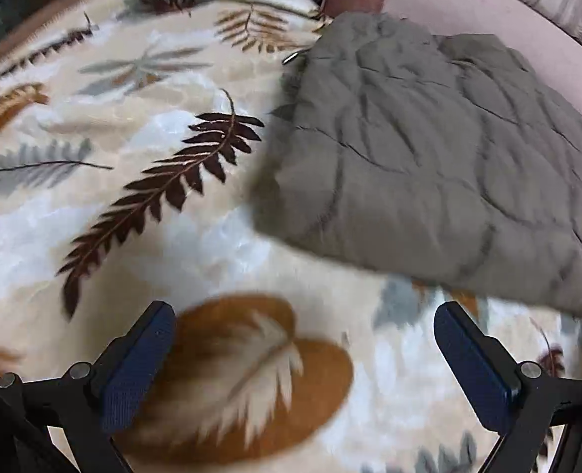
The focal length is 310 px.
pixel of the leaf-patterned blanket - x=107, y=181
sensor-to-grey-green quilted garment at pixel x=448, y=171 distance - 15.4 cm
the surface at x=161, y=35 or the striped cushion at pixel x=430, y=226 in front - not visible
